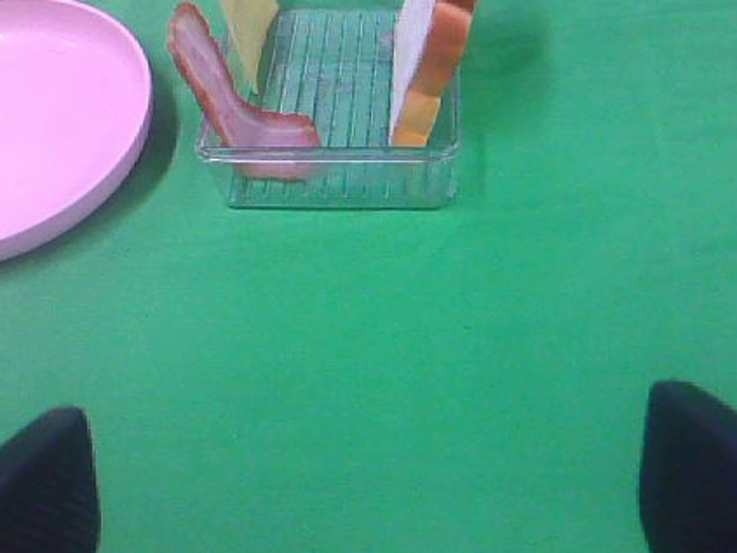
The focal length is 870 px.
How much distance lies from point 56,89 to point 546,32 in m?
0.302

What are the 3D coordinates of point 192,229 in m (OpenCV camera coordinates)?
(-0.093, -0.025, 0.458)

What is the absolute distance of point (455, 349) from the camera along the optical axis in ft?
1.333

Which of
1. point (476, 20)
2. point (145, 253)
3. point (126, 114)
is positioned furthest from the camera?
point (476, 20)

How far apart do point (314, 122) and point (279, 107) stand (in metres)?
0.041

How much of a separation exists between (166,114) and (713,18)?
34.0cm

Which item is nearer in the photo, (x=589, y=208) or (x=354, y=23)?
(x=589, y=208)

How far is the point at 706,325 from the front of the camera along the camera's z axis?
40.8 cm

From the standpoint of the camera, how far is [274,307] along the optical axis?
425 mm

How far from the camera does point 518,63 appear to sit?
1.715ft

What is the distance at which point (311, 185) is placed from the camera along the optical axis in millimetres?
458

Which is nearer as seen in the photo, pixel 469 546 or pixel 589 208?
pixel 469 546

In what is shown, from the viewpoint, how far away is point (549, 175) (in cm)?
46.8

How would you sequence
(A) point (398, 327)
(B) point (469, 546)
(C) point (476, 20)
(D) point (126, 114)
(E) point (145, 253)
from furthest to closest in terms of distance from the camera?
1. (C) point (476, 20)
2. (D) point (126, 114)
3. (E) point (145, 253)
4. (A) point (398, 327)
5. (B) point (469, 546)

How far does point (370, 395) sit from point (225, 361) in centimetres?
7.0

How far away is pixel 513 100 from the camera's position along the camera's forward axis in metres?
0.505

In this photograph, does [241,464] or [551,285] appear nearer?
[241,464]

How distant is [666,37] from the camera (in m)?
0.530

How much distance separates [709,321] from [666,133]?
12.4 cm

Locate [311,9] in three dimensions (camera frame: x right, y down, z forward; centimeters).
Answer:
(-3.8, -17.5, 56.4)

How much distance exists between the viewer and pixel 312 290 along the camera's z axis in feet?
1.413

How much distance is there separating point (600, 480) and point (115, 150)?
0.998ft

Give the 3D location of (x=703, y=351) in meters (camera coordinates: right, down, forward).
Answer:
(0.150, 0.033, 0.400)
